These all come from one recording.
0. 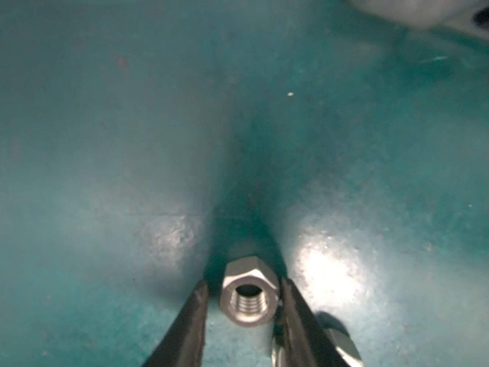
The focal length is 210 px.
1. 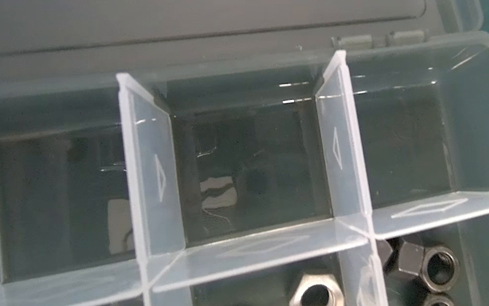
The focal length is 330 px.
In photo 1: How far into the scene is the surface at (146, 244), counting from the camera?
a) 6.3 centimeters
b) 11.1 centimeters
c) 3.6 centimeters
b
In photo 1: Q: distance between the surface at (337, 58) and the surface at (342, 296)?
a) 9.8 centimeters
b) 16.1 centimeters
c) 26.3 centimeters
a
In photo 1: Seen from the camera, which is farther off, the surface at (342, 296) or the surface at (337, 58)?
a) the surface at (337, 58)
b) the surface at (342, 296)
b
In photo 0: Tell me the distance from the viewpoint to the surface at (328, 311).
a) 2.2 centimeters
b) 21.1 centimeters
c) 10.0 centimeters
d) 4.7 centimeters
c
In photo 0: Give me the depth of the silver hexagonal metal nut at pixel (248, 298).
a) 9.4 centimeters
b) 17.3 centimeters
a
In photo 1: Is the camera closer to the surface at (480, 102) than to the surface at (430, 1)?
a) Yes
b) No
a
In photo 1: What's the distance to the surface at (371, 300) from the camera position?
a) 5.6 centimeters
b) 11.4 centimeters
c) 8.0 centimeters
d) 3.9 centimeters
b
